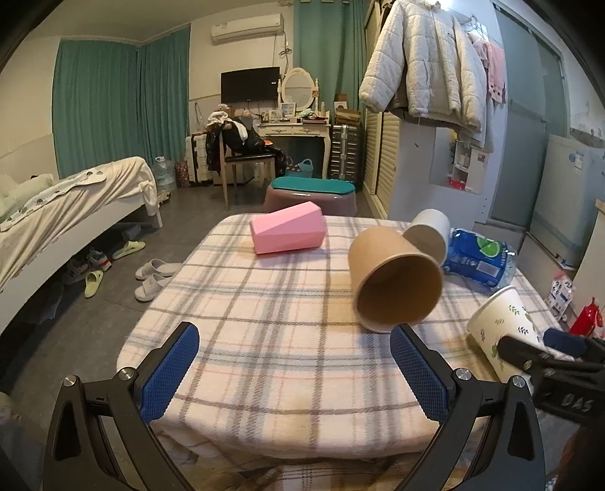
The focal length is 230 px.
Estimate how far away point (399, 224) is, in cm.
43.1
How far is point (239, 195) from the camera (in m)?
2.208
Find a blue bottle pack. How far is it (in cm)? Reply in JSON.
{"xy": [478, 257], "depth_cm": 24.2}
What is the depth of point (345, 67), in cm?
191.5
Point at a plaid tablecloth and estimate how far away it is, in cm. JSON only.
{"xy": [264, 321], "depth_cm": 22.8}
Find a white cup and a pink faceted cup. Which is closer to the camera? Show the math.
White cup: pixel (429, 234), depth ≈ 26.9 cm
Pink faceted cup: pixel (287, 232), depth ≈ 31.2 cm
Compare the depths: 26.9 < 31.2
Answer: white cup
